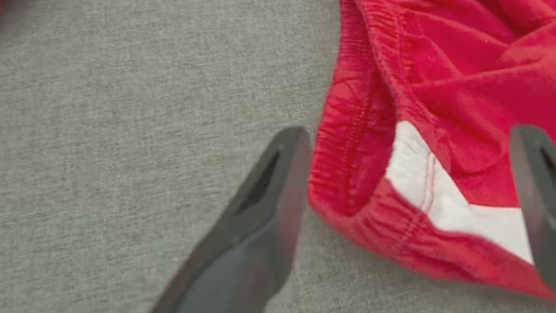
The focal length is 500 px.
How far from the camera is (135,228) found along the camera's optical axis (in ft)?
0.641

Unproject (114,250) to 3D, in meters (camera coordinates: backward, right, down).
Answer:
(-0.193, -0.053, 0.031)

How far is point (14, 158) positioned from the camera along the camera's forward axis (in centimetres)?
21.2

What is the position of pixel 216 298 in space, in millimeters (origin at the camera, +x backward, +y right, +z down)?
(-76, -8, 19)

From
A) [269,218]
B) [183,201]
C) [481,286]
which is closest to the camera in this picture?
[269,218]

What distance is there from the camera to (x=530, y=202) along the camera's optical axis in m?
0.081

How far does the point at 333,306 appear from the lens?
17.7cm

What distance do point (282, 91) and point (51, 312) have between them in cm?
10.6

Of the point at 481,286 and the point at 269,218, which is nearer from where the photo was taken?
the point at 269,218

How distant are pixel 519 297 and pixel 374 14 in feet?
0.383

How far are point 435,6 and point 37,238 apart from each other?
6.65 inches

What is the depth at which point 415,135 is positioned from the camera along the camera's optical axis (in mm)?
150

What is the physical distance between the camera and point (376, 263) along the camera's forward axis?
0.180 meters

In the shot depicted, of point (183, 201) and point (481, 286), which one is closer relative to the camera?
point (481, 286)

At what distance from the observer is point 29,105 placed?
0.723 feet

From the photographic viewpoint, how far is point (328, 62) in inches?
8.38

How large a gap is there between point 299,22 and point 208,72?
0.145ft

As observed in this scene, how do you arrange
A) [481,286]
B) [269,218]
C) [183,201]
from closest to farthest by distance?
[269,218] → [481,286] → [183,201]

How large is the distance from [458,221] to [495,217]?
24 millimetres

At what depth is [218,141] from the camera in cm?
20.4

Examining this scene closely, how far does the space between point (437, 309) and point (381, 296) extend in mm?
20

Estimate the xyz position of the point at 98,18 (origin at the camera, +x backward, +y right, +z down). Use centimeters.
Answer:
(-23.5, -7.4, -5.9)
